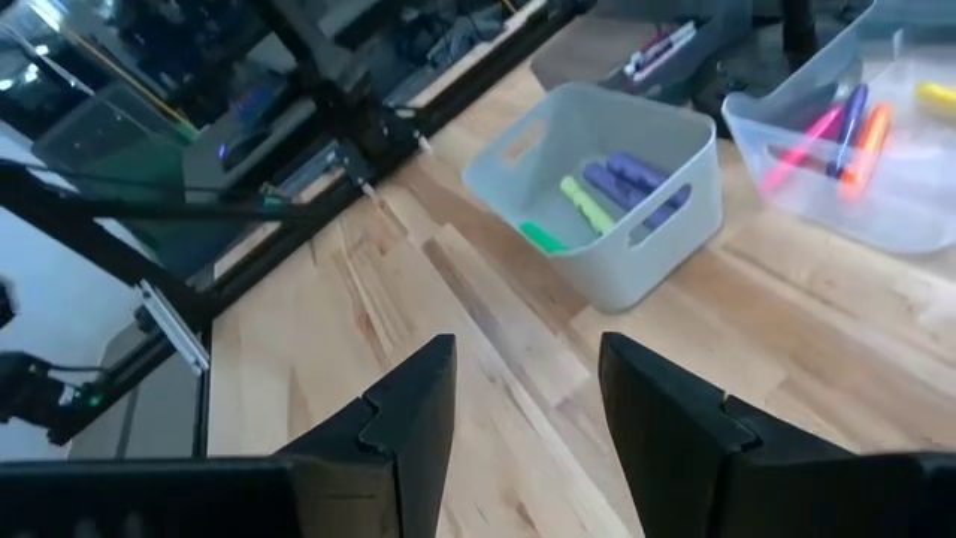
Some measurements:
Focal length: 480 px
the white bin at pixel (x=589, y=121) side-to-side offset	right by 0.088 m
TCP delta to the orange marker at pixel (x=858, y=172)	right by 0.196 m, up by 0.012 m, forward by 0.173 m
tool tip to the white bin at pixel (x=589, y=121) along axis	0.386 m
